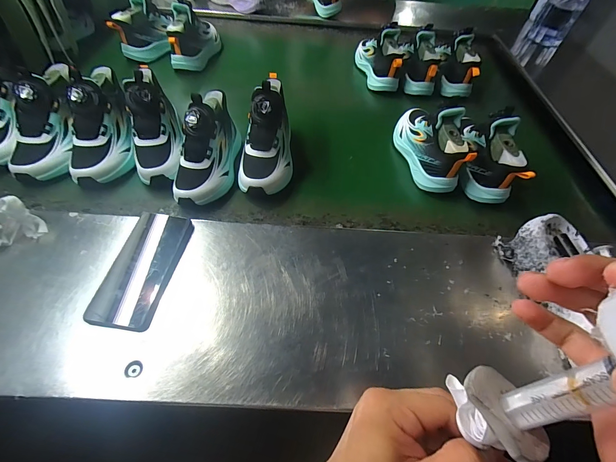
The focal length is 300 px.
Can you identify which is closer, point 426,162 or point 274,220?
point 274,220

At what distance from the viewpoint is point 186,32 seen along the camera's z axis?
0.692 meters

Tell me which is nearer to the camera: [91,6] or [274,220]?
[274,220]

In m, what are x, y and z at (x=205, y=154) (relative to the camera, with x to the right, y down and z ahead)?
(-0.164, -0.123, 0.477)

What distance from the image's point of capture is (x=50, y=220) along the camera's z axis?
0.436 m

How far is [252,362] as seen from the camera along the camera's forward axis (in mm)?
337

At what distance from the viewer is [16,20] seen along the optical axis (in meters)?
0.546

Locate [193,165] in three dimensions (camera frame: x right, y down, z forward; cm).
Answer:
(-18.3, -10.4, 47.4)

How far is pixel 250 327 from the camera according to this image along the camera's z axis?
0.359 metres

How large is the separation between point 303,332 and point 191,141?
33.2 centimetres

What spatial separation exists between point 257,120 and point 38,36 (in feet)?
1.684

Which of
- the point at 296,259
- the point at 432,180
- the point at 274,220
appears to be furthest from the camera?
the point at 432,180

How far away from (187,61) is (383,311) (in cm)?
73.1

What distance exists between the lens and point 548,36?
920 mm

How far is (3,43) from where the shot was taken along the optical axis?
522mm

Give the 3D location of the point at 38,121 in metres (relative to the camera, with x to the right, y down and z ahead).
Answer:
(-0.453, -0.185, 0.500)

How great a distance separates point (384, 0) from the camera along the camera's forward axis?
1.135 m

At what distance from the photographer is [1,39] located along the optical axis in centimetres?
53.0

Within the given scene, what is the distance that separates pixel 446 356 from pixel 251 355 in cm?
22.7

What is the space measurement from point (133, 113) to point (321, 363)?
1.568 ft

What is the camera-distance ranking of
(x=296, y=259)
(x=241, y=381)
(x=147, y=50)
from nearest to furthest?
(x=241, y=381), (x=296, y=259), (x=147, y=50)

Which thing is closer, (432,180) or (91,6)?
(432,180)

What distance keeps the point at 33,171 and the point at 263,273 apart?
426 millimetres
